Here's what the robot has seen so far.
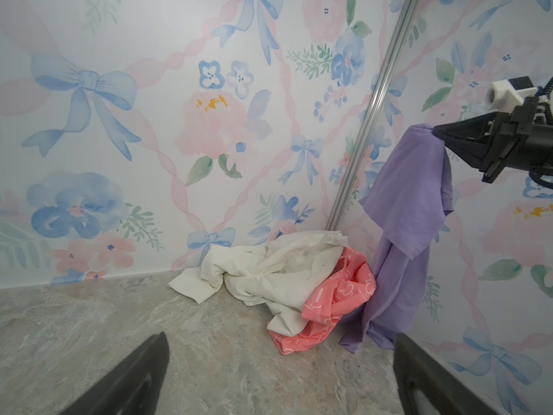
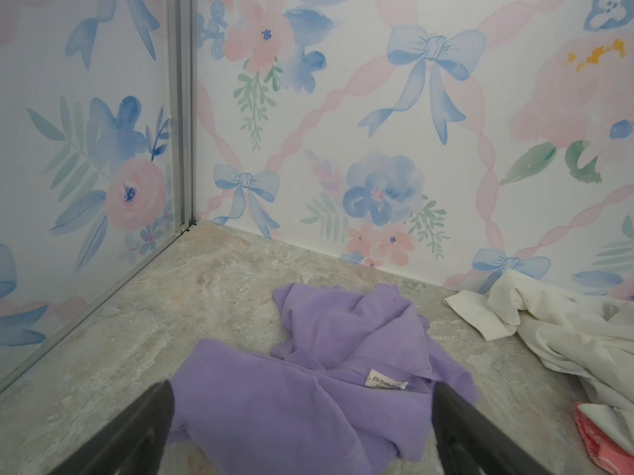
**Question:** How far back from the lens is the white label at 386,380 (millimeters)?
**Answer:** 282

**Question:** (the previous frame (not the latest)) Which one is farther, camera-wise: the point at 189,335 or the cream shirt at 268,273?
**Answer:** cream shirt at 268,273

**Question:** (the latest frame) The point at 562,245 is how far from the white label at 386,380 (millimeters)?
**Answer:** 497

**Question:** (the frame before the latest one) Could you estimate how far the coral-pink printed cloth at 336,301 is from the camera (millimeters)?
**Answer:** 466

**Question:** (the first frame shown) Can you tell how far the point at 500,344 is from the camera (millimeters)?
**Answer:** 563

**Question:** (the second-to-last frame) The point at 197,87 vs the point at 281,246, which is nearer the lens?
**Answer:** point at 197,87

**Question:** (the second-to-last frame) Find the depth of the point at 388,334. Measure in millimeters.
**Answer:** 515

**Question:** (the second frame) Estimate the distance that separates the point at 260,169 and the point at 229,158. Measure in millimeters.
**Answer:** 67

